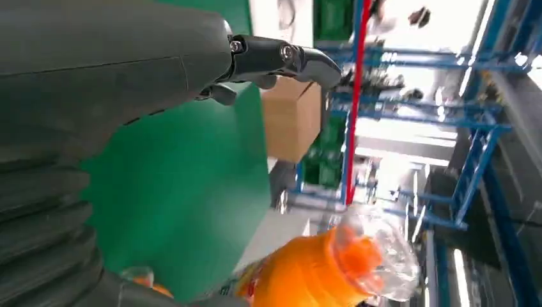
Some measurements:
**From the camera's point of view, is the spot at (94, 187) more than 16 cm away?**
yes

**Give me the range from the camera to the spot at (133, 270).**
40.7 cm

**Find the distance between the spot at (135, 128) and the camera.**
39.1 cm

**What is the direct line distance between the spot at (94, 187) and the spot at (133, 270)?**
15.0 cm

